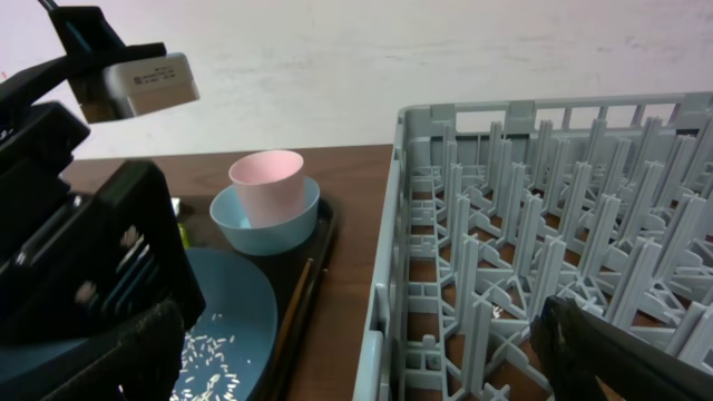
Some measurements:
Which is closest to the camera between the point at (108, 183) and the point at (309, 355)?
point at (108, 183)
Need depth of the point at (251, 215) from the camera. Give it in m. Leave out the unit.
0.366
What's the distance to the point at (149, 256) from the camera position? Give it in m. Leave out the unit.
0.133
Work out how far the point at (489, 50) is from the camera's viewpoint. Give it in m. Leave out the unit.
0.527
